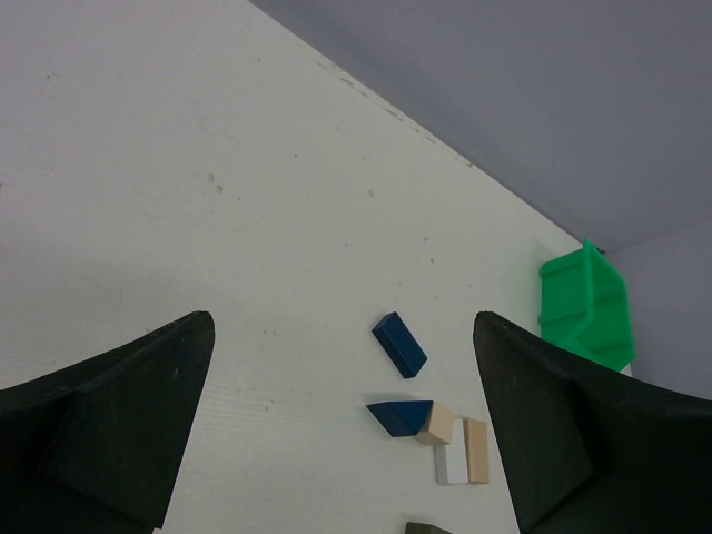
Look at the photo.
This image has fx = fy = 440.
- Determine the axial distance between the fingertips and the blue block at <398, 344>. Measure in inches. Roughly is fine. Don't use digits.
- six inches
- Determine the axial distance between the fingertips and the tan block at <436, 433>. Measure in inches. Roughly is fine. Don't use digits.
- three inches
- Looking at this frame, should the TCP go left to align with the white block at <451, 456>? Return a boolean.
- false
